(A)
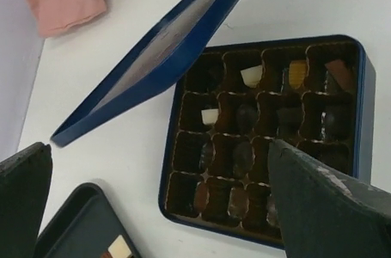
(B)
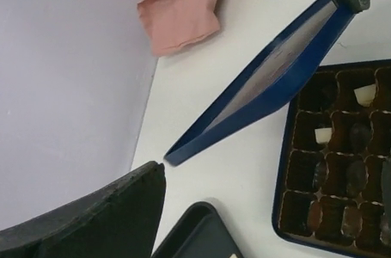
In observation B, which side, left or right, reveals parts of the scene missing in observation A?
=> Left.
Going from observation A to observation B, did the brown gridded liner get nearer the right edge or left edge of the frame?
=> Right edge.
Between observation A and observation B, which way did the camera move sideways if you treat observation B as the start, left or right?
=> Right.
